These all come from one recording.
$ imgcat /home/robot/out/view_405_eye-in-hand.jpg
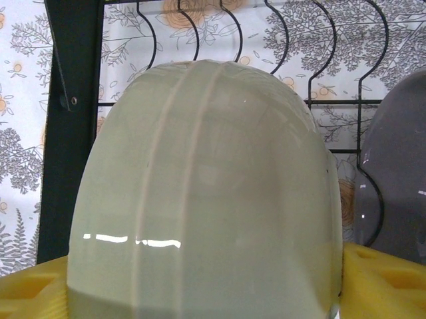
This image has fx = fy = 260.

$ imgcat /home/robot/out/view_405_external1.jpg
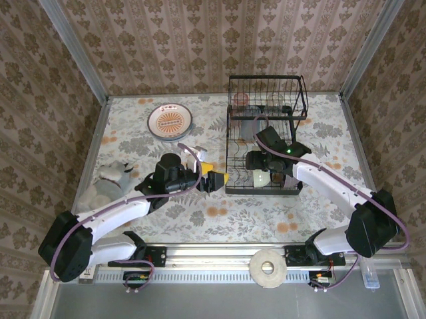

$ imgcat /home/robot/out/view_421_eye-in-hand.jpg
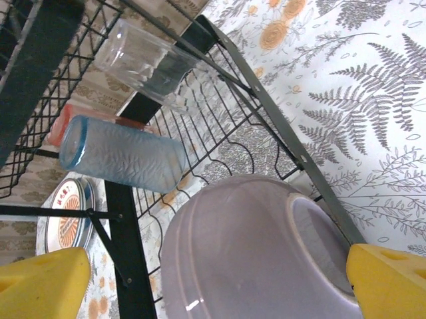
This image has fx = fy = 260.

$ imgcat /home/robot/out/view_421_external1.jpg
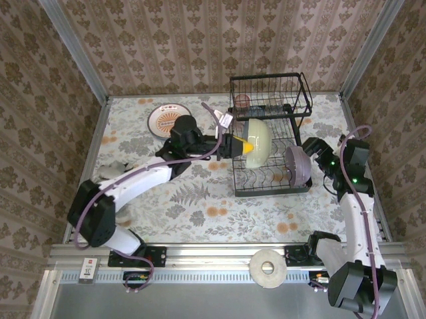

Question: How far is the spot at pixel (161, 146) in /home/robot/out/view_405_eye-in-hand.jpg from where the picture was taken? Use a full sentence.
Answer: The image puts the spot at pixel (161, 146) in /home/robot/out/view_405_eye-in-hand.jpg at a depth of 6.7 cm.

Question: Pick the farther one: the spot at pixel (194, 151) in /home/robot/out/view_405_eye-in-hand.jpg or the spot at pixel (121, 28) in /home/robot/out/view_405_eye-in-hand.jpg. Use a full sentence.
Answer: As for the spot at pixel (194, 151) in /home/robot/out/view_405_eye-in-hand.jpg and the spot at pixel (121, 28) in /home/robot/out/view_405_eye-in-hand.jpg, the farther away is the spot at pixel (121, 28) in /home/robot/out/view_405_eye-in-hand.jpg.

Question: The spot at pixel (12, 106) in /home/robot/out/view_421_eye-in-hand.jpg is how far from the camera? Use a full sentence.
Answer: The spot at pixel (12, 106) in /home/robot/out/view_421_eye-in-hand.jpg lies at roughly 13.7 cm from the camera.

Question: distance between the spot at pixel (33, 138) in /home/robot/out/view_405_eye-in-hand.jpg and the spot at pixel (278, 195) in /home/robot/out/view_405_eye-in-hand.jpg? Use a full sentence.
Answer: A string stretched from the spot at pixel (33, 138) in /home/robot/out/view_405_eye-in-hand.jpg to the spot at pixel (278, 195) in /home/robot/out/view_405_eye-in-hand.jpg would measure 27.4 cm.

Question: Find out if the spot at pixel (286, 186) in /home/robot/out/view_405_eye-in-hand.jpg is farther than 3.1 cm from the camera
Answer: yes

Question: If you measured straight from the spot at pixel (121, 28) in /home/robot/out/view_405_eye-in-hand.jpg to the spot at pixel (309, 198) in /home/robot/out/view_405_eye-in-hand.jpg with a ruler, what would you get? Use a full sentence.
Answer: Measured in 3D, the distance from the spot at pixel (121, 28) in /home/robot/out/view_405_eye-in-hand.jpg to the spot at pixel (309, 198) in /home/robot/out/view_405_eye-in-hand.jpg is 24.9 cm.

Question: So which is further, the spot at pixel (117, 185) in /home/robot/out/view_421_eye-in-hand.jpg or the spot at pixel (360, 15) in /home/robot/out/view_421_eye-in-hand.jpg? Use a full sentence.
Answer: Between the spot at pixel (360, 15) in /home/robot/out/view_421_eye-in-hand.jpg and the spot at pixel (117, 185) in /home/robot/out/view_421_eye-in-hand.jpg, the one that lies farther from the camera is the spot at pixel (117, 185) in /home/robot/out/view_421_eye-in-hand.jpg.

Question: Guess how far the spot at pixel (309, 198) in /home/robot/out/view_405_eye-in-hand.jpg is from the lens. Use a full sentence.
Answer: Measured from the camera, the spot at pixel (309, 198) in /home/robot/out/view_405_eye-in-hand.jpg is 7.3 cm away.

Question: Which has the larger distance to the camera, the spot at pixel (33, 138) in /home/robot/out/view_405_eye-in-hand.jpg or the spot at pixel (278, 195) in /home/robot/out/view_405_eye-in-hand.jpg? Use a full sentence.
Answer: Given the spot at pixel (33, 138) in /home/robot/out/view_405_eye-in-hand.jpg and the spot at pixel (278, 195) in /home/robot/out/view_405_eye-in-hand.jpg, the farther one from the lens is the spot at pixel (33, 138) in /home/robot/out/view_405_eye-in-hand.jpg.

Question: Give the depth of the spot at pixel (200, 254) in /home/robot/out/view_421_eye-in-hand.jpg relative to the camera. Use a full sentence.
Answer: The z-distance from the camera to the spot at pixel (200, 254) in /home/robot/out/view_421_eye-in-hand.jpg is 13.7 cm.

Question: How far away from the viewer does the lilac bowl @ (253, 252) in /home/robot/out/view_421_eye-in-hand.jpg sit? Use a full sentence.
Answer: Relative to the camera, the lilac bowl @ (253, 252) in /home/robot/out/view_421_eye-in-hand.jpg sits at a depth of 13.2 cm.

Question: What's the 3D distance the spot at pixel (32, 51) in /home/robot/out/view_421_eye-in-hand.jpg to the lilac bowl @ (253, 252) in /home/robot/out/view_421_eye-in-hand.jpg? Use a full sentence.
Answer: The lilac bowl @ (253, 252) in /home/robot/out/view_421_eye-in-hand.jpg lies at a distance from the spot at pixel (32, 51) in /home/robot/out/view_421_eye-in-hand.jpg of about 14.7 cm.

